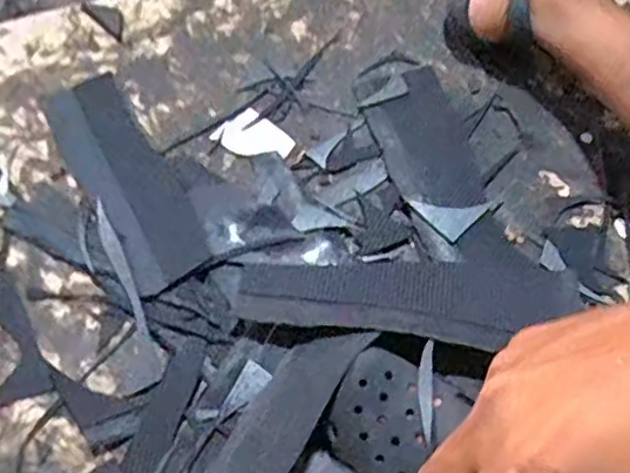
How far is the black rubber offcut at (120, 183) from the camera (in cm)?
66.8
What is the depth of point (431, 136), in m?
0.677
